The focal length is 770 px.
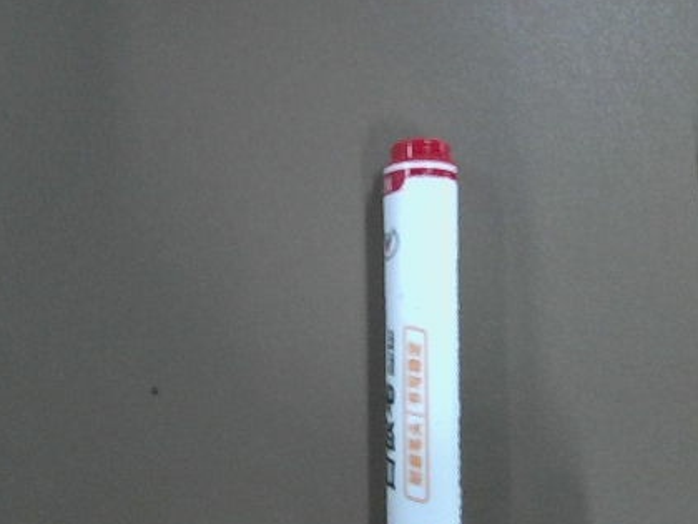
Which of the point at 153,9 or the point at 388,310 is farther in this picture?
the point at 153,9

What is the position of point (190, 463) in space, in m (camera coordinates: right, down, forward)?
(-0.034, 0.043, 0.164)

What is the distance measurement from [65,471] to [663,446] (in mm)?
129

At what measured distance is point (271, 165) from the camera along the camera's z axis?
173 mm

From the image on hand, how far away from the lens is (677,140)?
175mm

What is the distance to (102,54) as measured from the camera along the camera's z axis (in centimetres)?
17.6

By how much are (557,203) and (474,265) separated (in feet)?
0.078

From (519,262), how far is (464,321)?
1.8cm

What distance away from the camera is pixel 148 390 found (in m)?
0.166

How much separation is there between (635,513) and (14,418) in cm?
13.5

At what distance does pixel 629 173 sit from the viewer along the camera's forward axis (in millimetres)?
174

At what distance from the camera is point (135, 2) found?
6.99 inches

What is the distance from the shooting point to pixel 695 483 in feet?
0.541

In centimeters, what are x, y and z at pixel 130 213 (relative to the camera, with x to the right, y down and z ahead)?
(-4.8, -1.0, 17.1)

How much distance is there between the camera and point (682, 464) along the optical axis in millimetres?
165

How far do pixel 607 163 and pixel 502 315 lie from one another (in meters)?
0.042

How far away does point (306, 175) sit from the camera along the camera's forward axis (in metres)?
0.173

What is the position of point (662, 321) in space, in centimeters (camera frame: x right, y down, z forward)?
(7.0, 1.3, 16.9)

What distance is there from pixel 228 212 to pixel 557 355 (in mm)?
79
